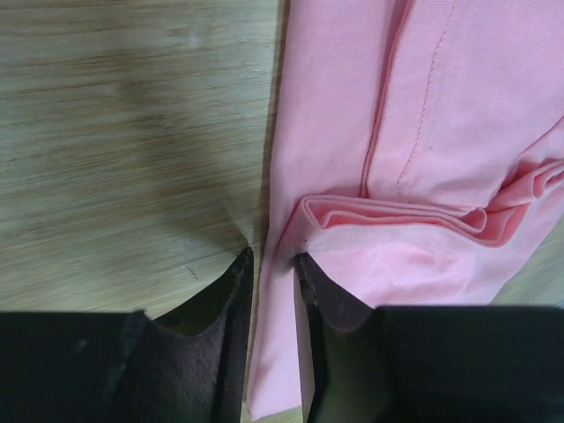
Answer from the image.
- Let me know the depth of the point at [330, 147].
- 5.0in
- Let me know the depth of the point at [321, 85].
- 4.3in
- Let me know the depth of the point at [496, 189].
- 7.1in
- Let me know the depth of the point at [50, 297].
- 4.8in
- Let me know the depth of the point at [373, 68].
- 4.5in
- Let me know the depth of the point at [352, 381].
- 1.9in
